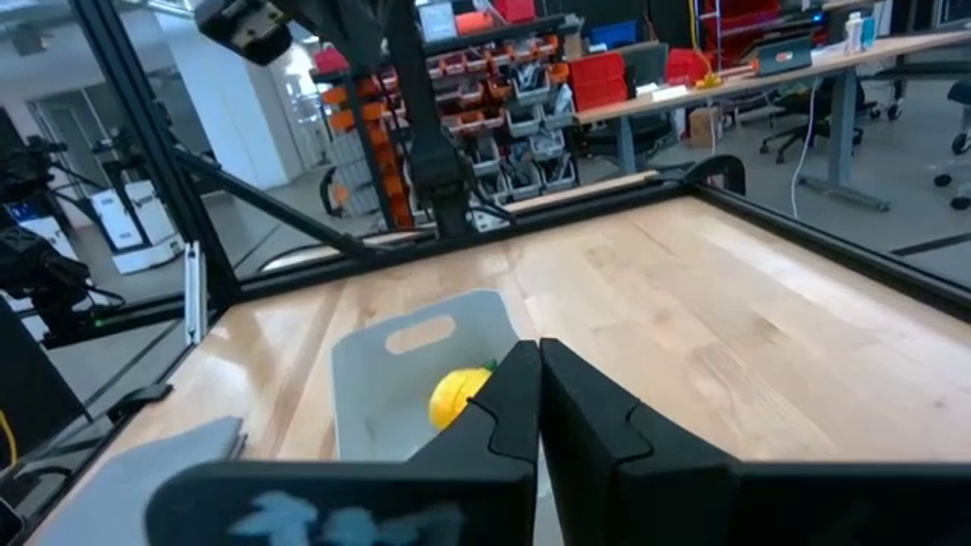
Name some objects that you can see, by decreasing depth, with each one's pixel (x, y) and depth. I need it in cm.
1. blue bin: [621, 34], 338.9 cm
2. cardboard box: [704, 123], 320.4 cm
3. black office chair: [798, 105], 302.6 cm
4. wooden desk: [838, 181], 253.5 cm
5. black office chair: [645, 62], 242.5 cm
6. red storage bin: [685, 65], 224.9 cm
7. plastic bottle: [870, 32], 216.5 cm
8. plastic bottle: [853, 26], 215.2 cm
9. red storage bin: [586, 96], 213.8 cm
10. red storage bin: [586, 70], 210.6 cm
11. gray plastic bin: [530, 126], 202.5 cm
12. gray plastic bin: [381, 398], 42.0 cm
13. wooden desk: [756, 343], 39.0 cm
14. gray cloth: [109, 508], 35.2 cm

